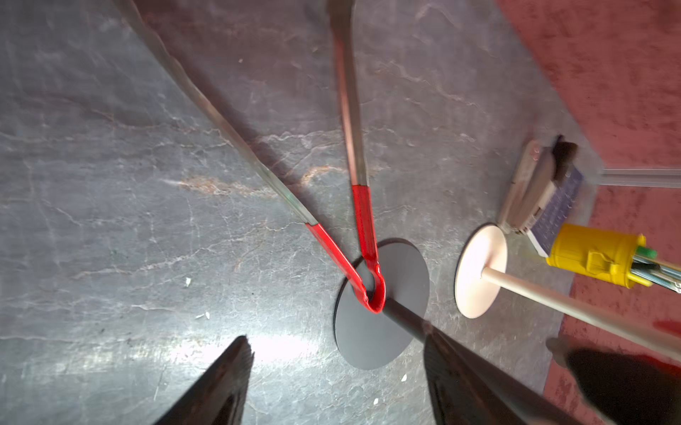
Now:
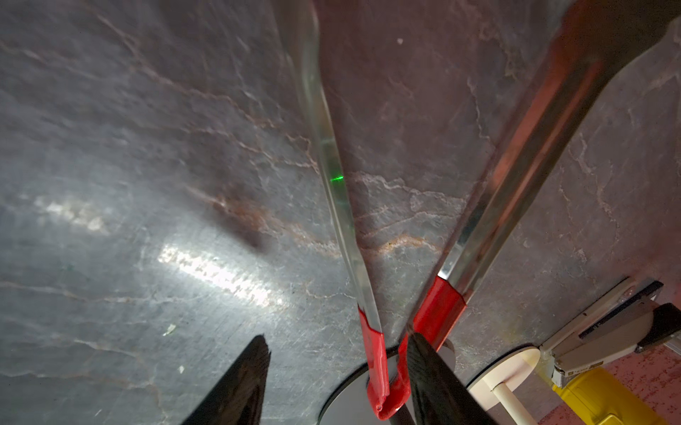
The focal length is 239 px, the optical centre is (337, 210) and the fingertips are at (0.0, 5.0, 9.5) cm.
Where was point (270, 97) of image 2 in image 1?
[186, 115]
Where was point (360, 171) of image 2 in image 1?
[258, 136]
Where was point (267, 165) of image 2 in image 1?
[201, 152]
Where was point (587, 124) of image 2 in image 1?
[390, 54]
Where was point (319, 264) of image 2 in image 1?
[265, 205]
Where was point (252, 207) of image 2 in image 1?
[203, 180]
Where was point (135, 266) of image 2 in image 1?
[151, 240]
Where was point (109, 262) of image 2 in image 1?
[135, 241]
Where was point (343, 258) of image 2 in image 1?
[278, 195]
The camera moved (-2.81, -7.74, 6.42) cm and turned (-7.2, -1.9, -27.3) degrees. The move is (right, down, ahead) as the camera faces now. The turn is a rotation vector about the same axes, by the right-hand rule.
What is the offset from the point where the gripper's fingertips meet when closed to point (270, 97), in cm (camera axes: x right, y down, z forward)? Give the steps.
In image 1: (186, 115)
Lens distortion: small
Without the rotation = (186, 115) rotated by (7.2, 1.9, 27.3) degrees = (256, 19)
Disparity in y = 19 - 97 = -78 px
Pixels from centre = 19 - 210 = -191 px
Depth = (focal length * move down - pixels from centre * move ahead) / disparity = (239 * (-7.74) - (-191) * 6.42) / (-78) = (-1849.86 - (-1226.22)) / (-78) = -623.64 / (-78) = 8.0 cm
Right of the camera: about -2.2 cm
Down from the camera: about -3.5 cm
Offset = (right, down, depth) - fingertips = (-2.2, -3.5, 8.0) - (0.0, 5.0, 9.5) = (-2.2, -8.5, -1.5) cm
Between the fingers? no
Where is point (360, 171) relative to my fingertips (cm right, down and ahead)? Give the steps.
In image 1: (258, 136)
Lens distortion: small
Without the rotation = (258, 136) rotated by (7.2, 1.9, 27.3) degrees = (314, 75)
Disparity in y = 75 - 171 = -96 px
Pixels from centre = 75 - 210 = -135 px
Depth = (focal length * move down - pixels from centre * move ahead) / disparity = (239 * (-7.74) - (-135) * 6.42) / (-96) = (-1849.86 - (-866.7)) / (-96) = -983.16 / (-96) = 10.2 cm
Right of the camera = (x - centre x) * depth / focal length = (360 - 337) * 10.2 / 239 = 1.0 cm
Down from the camera = (y - centre y) * depth / focal length = (171 - 210) * 10.2 / 239 = -1.7 cm
Offset = (right, down, depth) - fingertips = (1.0, -1.7, 10.2) - (0.0, 5.0, 9.5) = (1.0, -6.7, 0.7) cm
Between the fingers? no
